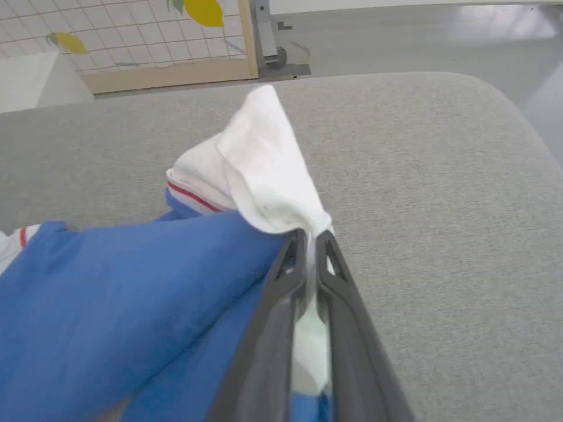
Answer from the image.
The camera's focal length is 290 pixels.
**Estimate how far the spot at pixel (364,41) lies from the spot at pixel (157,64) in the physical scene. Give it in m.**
Approx. 0.644 m.

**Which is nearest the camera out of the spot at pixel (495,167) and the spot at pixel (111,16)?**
The spot at pixel (495,167).

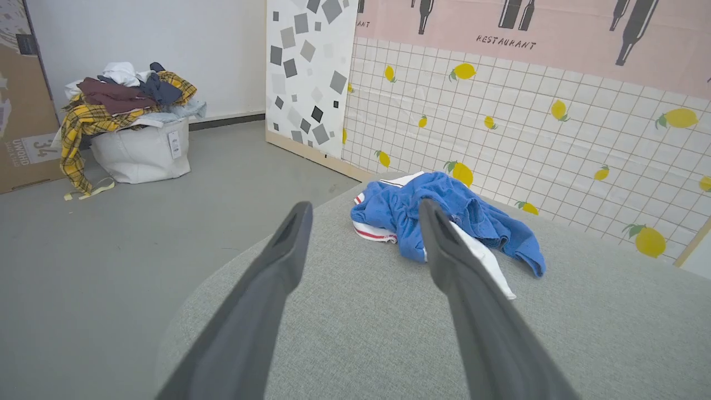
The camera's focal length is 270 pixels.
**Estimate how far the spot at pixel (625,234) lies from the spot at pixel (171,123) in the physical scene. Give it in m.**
Approx. 1.656 m.

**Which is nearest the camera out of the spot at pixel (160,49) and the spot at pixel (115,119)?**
The spot at pixel (115,119).

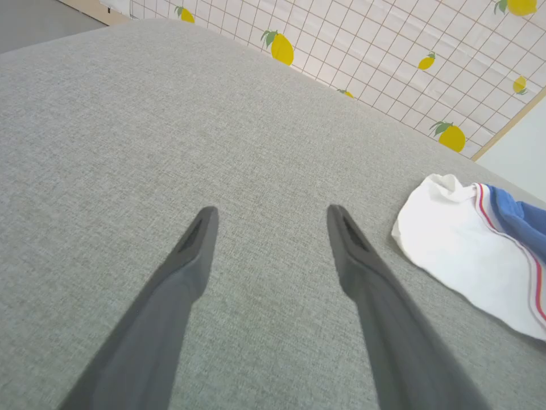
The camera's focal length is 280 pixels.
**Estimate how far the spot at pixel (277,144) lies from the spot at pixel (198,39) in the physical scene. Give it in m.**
Approx. 0.227 m.

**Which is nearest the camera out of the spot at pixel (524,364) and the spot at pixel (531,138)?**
The spot at pixel (524,364).

